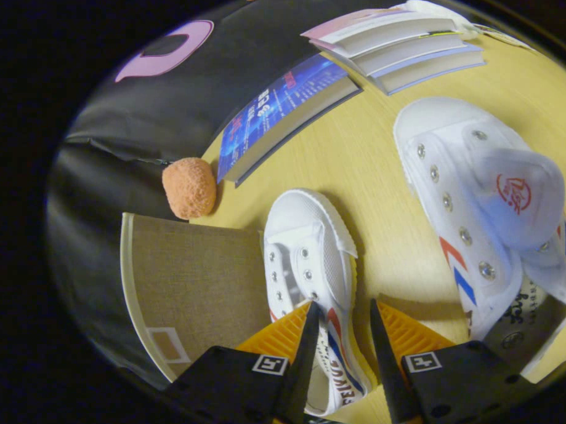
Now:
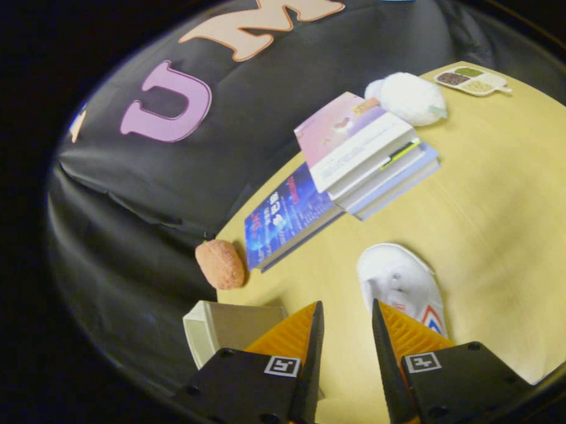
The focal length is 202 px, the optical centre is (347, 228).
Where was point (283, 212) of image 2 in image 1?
[272, 100]
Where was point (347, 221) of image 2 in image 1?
[366, 96]
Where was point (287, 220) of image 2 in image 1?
[277, 104]
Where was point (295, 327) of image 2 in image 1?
on the gripper
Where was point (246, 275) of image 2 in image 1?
[218, 196]
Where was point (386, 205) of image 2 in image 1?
[421, 82]
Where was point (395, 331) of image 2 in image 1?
on the gripper
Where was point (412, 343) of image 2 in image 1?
on the gripper
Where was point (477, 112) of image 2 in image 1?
out of view
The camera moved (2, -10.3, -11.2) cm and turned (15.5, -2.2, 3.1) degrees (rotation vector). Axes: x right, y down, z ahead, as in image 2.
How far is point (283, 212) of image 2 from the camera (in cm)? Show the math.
Same point in image 1: (272, 100)
Lens distortion: too large to triangulate
Depth by eye: about 39.1 cm
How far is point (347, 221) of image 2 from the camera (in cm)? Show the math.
Same point in image 1: (366, 96)
Lens distortion: too large to triangulate
Depth by eye: about 34.2 cm
